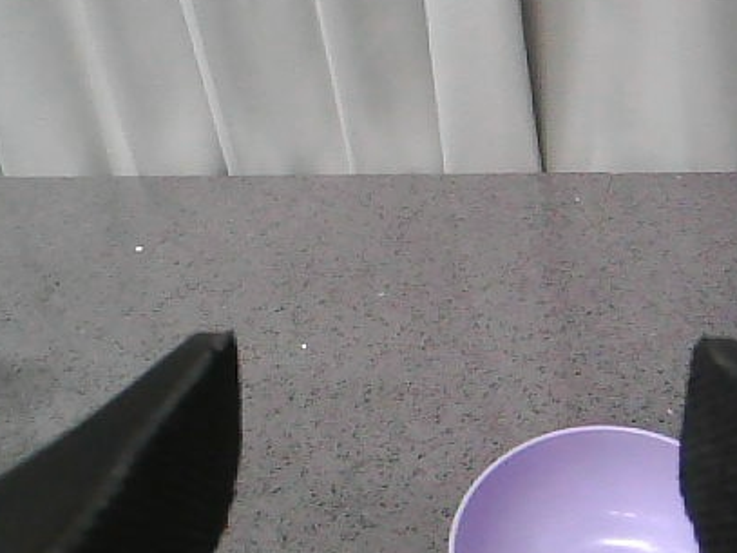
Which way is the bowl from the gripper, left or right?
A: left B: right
B
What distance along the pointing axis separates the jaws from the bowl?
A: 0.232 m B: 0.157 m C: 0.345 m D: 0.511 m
A
